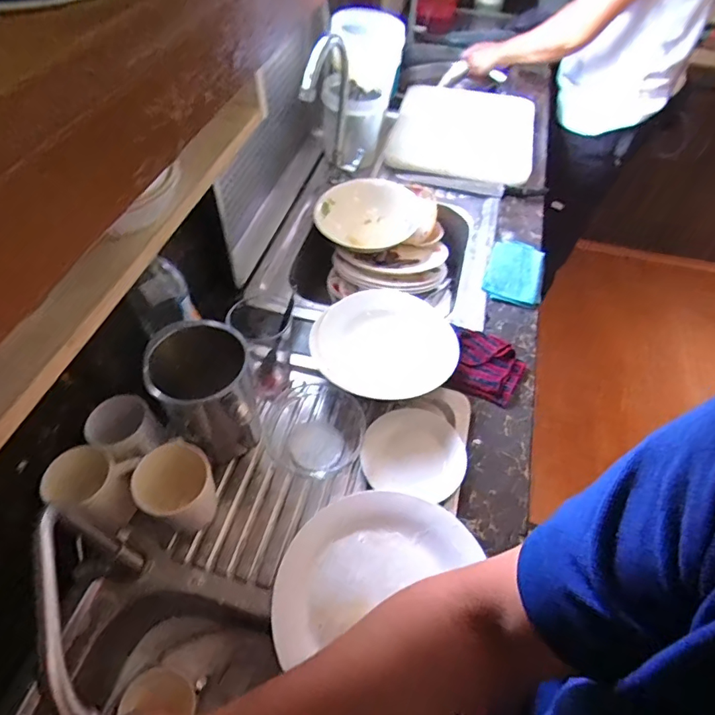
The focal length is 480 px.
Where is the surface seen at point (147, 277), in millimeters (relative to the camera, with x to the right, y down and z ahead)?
(-263, -100, 597)

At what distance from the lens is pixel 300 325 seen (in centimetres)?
83.4

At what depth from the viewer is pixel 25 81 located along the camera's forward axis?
6.04 inches

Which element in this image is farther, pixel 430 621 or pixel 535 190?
pixel 535 190

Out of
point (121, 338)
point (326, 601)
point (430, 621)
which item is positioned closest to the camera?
point (430, 621)

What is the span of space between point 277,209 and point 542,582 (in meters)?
0.920

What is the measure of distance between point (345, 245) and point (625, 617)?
816mm

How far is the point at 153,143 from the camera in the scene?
200 millimetres

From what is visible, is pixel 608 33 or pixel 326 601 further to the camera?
pixel 608 33

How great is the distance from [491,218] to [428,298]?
21.4cm

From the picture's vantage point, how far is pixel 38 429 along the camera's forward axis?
21.15 inches

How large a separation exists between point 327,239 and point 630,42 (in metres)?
1.003

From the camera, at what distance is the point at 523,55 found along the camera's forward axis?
4.319ft

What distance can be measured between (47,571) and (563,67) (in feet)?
5.068

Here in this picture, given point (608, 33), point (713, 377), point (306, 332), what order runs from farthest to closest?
point (713, 377), point (608, 33), point (306, 332)

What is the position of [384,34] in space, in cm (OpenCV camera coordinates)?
(6.2, -75.3, 111.3)

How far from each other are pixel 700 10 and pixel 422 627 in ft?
5.392

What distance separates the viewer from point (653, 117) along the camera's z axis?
1.339m

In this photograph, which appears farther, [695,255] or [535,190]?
[695,255]

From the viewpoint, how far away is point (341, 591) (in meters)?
0.554

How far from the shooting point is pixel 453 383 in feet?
2.433

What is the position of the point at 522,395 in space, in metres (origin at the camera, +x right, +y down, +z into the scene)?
(0.257, 0.059, 0.743)

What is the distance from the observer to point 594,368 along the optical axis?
5.947ft
